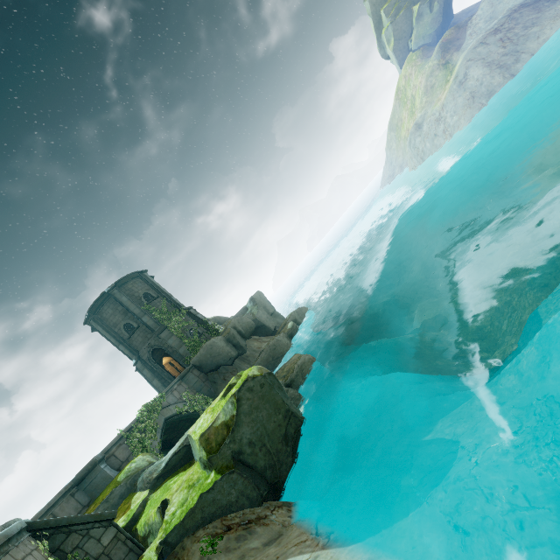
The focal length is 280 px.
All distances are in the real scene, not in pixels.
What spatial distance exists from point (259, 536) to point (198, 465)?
2827mm

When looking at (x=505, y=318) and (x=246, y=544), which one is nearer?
(x=246, y=544)

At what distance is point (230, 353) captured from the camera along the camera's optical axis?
874 inches

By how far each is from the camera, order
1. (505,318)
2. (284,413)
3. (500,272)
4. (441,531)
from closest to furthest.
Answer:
(441,531) < (284,413) < (505,318) < (500,272)

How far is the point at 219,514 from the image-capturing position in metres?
6.84

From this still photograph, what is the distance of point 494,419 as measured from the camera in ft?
17.4

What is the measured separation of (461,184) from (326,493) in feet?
91.5

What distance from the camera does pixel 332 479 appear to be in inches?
326

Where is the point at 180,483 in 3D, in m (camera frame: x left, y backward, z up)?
(2.87, -8.10, -5.89)

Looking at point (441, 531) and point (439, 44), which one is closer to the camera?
point (441, 531)

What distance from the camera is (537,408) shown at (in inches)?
182

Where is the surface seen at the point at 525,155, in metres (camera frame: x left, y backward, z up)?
(-18.85, -21.50, 9.57)

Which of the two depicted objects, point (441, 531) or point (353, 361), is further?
point (353, 361)

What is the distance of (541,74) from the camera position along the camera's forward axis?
22.1 metres

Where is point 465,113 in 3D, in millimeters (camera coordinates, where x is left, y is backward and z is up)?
(-18303, -27562, 16408)

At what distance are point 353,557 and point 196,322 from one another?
23212 millimetres

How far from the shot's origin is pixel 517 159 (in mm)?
21969

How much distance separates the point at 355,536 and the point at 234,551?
280 cm

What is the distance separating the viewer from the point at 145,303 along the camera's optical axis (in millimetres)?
24547

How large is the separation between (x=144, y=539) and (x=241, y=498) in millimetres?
3353

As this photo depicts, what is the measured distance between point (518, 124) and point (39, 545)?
3449 centimetres

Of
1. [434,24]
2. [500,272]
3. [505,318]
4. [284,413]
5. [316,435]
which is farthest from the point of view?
[434,24]

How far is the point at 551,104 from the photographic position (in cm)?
1995
